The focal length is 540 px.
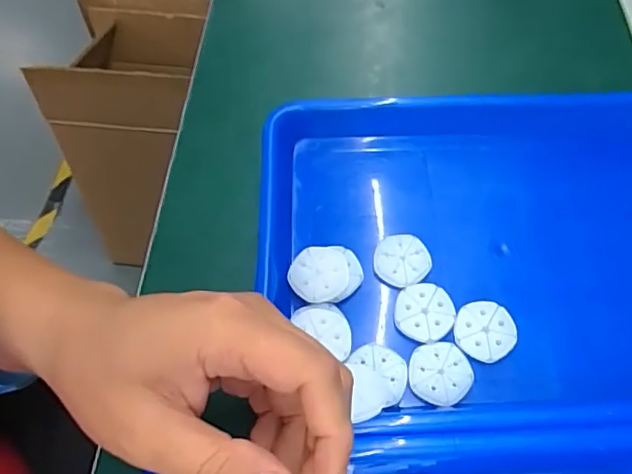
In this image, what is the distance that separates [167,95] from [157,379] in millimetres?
690

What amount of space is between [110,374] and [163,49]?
896mm

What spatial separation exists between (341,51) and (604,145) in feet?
0.788

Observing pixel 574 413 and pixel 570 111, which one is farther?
pixel 570 111

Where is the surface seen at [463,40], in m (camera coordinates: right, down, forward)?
(0.138, -0.183, 0.494)

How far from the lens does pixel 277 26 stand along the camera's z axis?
1.696 feet

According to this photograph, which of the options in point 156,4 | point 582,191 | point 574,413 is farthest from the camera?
point 156,4

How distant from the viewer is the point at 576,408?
0.287 meters

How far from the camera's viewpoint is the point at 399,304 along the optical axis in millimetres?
343

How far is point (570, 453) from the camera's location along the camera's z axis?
0.926 ft

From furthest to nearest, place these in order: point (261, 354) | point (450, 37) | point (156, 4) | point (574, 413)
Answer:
point (156, 4), point (450, 37), point (574, 413), point (261, 354)

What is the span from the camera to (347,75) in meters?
0.470

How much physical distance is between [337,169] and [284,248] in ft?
0.237

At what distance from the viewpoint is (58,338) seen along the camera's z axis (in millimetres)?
252

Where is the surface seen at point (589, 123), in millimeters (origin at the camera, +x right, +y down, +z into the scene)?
(213, -88, 401)

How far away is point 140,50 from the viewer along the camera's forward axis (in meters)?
1.026

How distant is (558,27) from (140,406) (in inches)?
19.02

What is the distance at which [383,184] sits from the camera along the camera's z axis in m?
0.400

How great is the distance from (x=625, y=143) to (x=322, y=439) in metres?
0.338

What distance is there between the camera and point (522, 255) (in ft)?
1.202

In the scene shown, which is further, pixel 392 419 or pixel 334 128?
pixel 334 128

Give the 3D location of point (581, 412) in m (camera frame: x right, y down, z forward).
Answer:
(0.147, 0.097, 0.285)

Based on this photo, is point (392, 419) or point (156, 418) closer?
point (156, 418)
